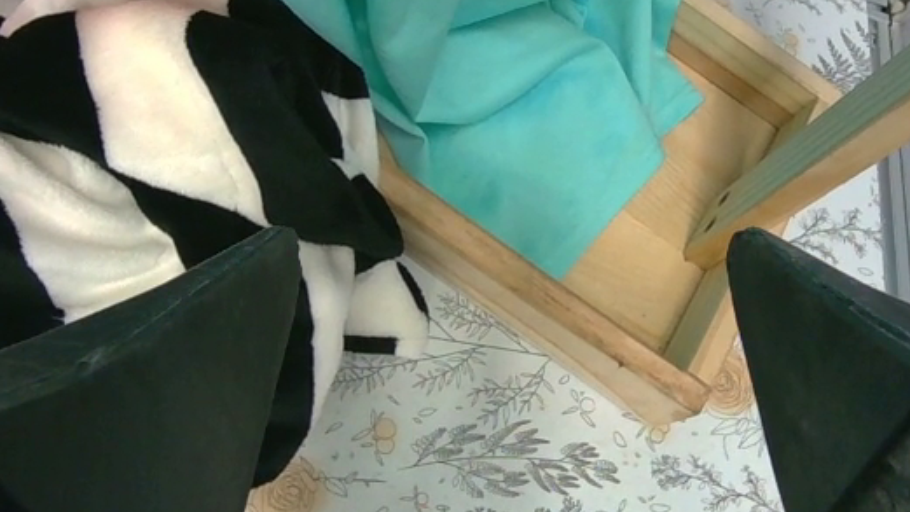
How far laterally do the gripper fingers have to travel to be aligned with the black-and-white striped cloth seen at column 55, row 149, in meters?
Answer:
left by 0.179
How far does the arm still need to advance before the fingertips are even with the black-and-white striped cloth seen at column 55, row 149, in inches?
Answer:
4.2
